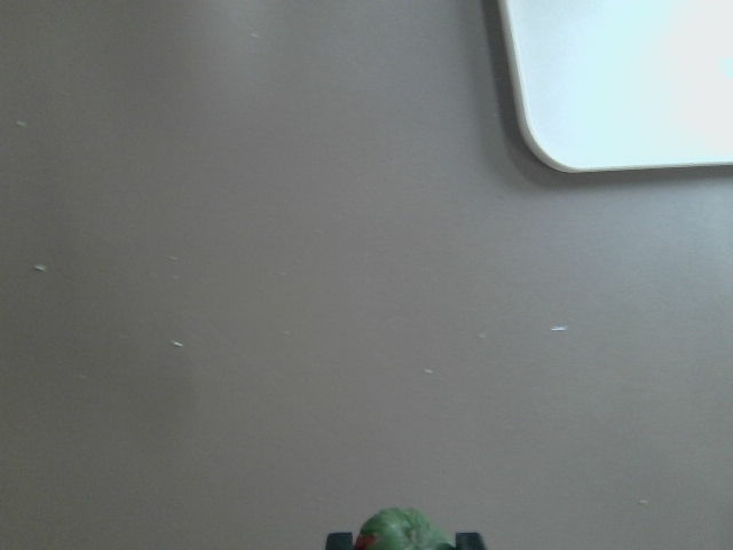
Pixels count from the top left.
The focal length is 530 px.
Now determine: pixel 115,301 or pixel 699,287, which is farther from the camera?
Pixel 699,287.
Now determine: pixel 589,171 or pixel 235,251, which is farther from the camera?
Pixel 589,171.
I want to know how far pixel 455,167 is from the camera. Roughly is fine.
33 cm.
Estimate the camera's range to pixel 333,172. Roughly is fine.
30 cm.
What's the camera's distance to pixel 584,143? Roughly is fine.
34 cm.
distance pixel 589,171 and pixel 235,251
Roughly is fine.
23 cm.
